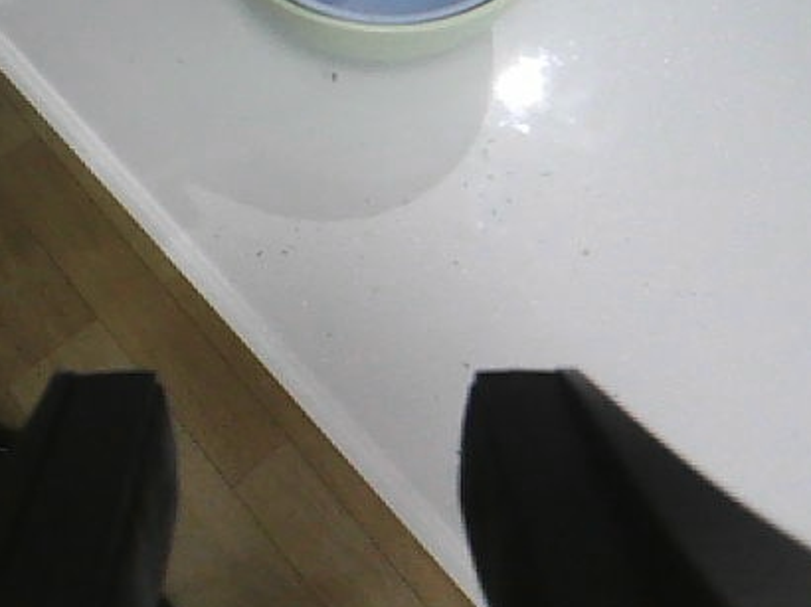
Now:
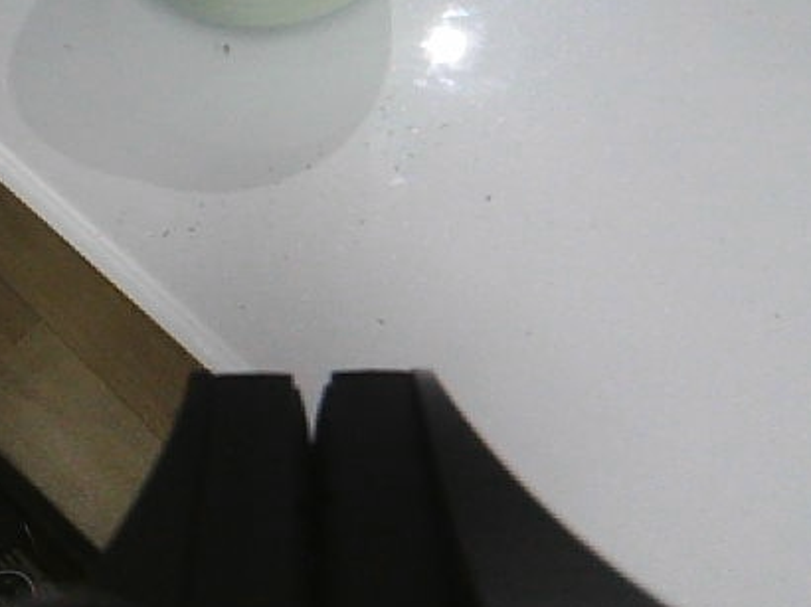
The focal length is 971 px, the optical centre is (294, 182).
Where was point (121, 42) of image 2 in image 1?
[231, 62]
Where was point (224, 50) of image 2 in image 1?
[331, 78]
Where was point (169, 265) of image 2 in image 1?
[259, 286]
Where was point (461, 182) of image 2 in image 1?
[557, 234]
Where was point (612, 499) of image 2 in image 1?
hidden
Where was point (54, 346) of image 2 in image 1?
[107, 346]
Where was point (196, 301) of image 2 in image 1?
[283, 324]
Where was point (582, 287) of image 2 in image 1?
[672, 353]
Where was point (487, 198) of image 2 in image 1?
[582, 252]
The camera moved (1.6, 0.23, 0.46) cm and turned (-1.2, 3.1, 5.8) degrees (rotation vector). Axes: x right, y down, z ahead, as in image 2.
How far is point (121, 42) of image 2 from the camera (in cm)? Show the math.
Match in image 1: (231, 62)
Lens distortion: small
Without the rotation = (231, 62) rotated by (1.2, -3.1, -5.8) degrees = (165, 50)
Disparity in x = 165 - 121 = 44 px
Pixels from centre = 165 - 294 = -129 px
Depth = (focal length * move right - pixels from centre * move ahead) / disparity = (971 * 1.6 - (-129) * 0.46) / 44 = (1553.6 - (-59.34)) / 44 = 1612.94 / 44 = 36.7 cm
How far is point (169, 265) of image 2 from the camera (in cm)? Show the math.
Match in image 1: (259, 286)
Lens distortion: small
Without the rotation = (259, 286) rotated by (1.2, -3.1, -5.8) degrees = (216, 271)
Disparity in x = 216 - 169 = 47 px
Pixels from centre = 216 - 294 = -78 px
Depth = (focal length * move right - pixels from centre * move ahead) / disparity = (971 * 1.6 - (-78) * 0.46) / 47 = (1553.6 - (-35.88)) / 47 = 1589.48 / 47 = 33.8 cm
